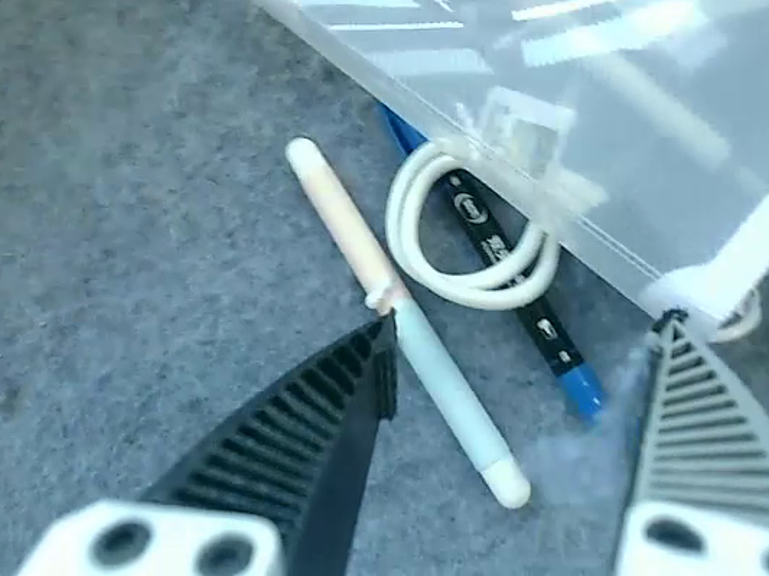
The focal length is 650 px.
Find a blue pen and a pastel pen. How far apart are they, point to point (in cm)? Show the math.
Blue pen: at (533, 321), depth: about 19.8 cm
Pastel pen: at (453, 394), depth: about 20.0 cm
Difference in the image plane: about 3.3 cm
Depth difference = 20.0 - 19.8 = 0.2 cm
Straight-line distance = sqrt(difference in the image plane^2 + depth difference^2) = sqrt(3.3^2 + 0.2^2) = 3.3 cm
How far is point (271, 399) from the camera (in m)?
0.10
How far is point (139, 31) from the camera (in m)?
0.27
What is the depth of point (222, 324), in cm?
23.6
